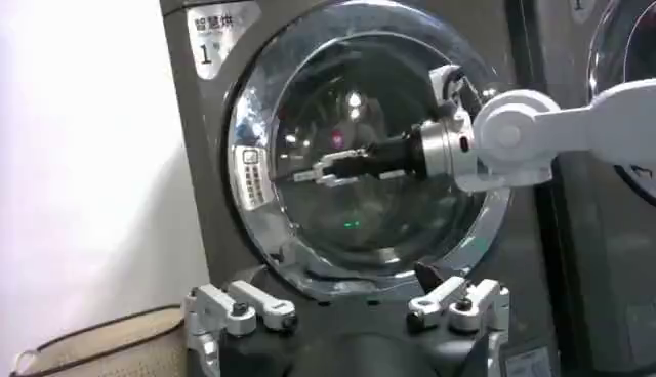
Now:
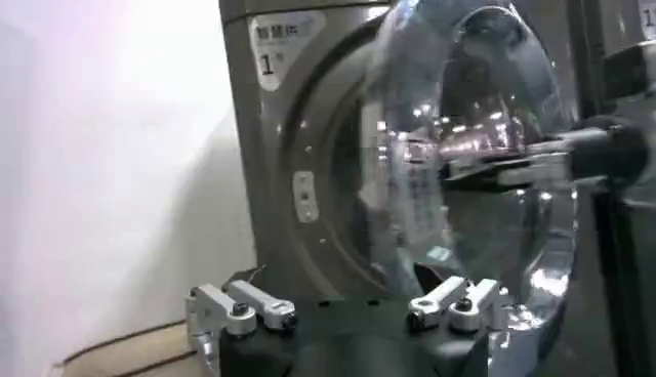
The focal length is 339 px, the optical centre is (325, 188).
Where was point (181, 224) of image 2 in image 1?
[157, 218]
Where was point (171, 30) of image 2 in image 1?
[141, 25]
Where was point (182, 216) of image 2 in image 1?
[157, 210]
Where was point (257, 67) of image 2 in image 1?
[196, 57]
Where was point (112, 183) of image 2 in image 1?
[86, 179]
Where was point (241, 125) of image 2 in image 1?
[184, 113]
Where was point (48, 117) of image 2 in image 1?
[19, 114]
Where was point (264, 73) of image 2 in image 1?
[203, 62]
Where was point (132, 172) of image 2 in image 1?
[106, 167]
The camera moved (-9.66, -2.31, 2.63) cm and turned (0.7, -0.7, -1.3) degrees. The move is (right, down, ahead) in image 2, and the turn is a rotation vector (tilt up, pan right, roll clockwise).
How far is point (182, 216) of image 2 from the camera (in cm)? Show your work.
Same point in image 1: (157, 210)
Lens distortion: small
Without the rotation = (157, 210) rotated by (-0.7, 0.7, 1.3) degrees = (161, 210)
Parallax in x = 161 - 182 = -21 px
Pixels from centre = 161 - 325 = -164 px
Depth = (focal length * move right - pixels from centre * move ahead) / parallax = (339 * (-9.66) - (-164) * 2.63) / (-21) = (-3274.74 - (-431.32)) / (-21) = -2843.42 / (-21) = 135.4 cm
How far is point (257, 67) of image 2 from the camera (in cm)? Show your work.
Same point in image 1: (196, 57)
Lens distortion: small
Without the rotation = (196, 57) rotated by (-0.7, 0.7, 1.3) degrees = (204, 59)
Parallax in x = 204 - 257 = -53 px
Pixels from centre = 204 - 325 = -121 px
Depth = (focal length * move right - pixels from centre * move ahead) / parallax = (339 * (-9.66) - (-121) * 2.63) / (-53) = (-3274.74 - (-318.23)) / (-53) = -2956.51 / (-53) = 55.8 cm
